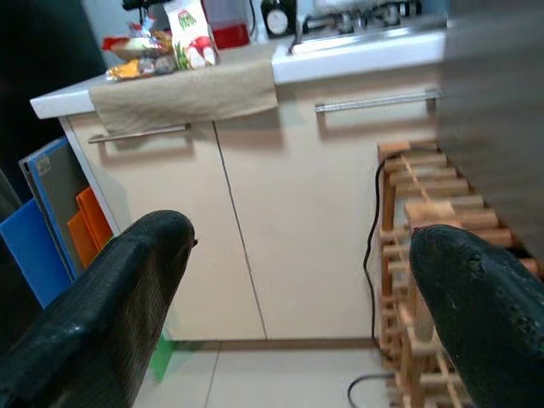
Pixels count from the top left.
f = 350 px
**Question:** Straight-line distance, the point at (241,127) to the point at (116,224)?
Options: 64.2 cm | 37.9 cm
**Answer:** 37.9 cm

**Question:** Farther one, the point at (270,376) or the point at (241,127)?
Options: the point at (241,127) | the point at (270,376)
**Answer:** the point at (270,376)

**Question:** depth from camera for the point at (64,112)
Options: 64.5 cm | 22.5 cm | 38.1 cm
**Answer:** 64.5 cm

